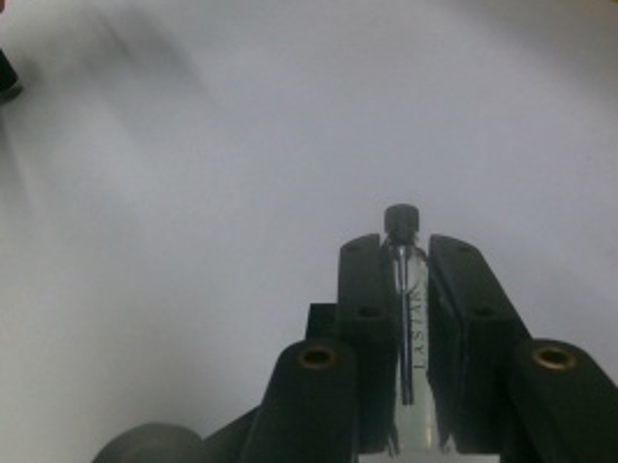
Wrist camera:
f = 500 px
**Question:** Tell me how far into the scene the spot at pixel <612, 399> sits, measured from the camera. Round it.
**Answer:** Around 6 centimetres

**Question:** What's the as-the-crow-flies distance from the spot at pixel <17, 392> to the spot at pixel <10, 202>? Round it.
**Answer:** Around 11 centimetres

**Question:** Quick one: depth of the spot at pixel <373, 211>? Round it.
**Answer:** Around 19 centimetres

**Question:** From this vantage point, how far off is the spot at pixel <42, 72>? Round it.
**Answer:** Around 33 centimetres

